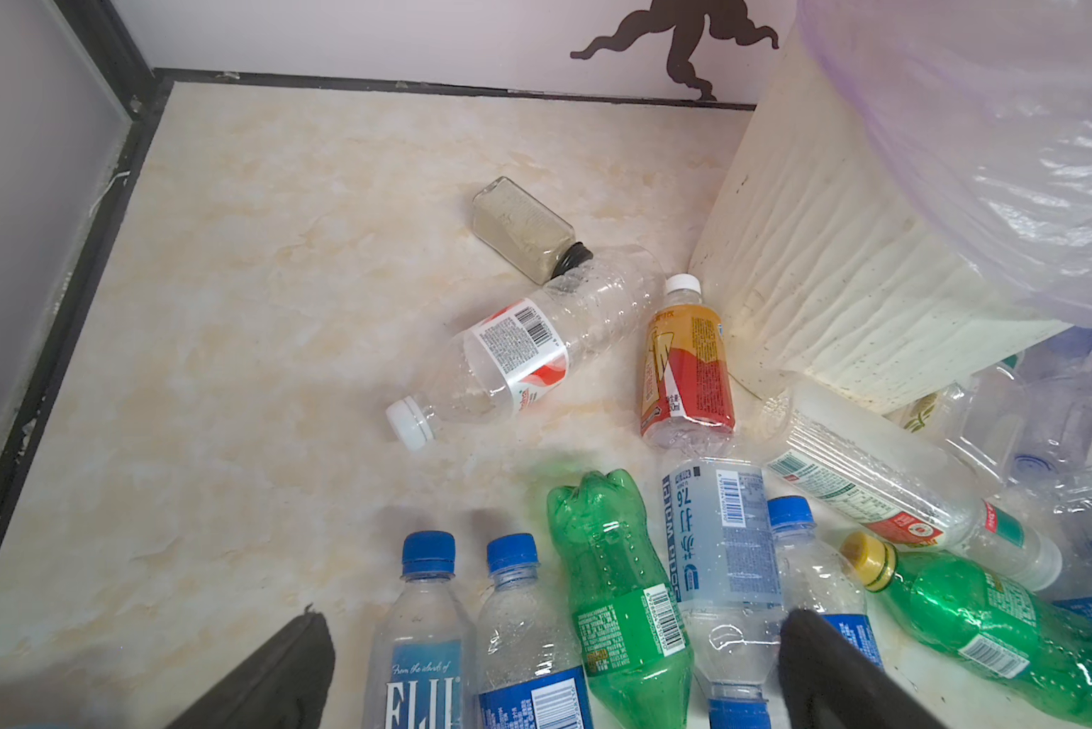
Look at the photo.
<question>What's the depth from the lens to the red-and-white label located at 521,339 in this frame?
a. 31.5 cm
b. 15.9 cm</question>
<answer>a</answer>
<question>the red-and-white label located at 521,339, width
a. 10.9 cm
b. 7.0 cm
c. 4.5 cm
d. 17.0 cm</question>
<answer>c</answer>
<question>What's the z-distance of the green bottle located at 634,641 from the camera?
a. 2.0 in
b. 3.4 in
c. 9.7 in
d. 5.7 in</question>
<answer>c</answer>
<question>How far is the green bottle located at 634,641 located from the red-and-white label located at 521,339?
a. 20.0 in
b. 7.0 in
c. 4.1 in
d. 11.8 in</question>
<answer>b</answer>
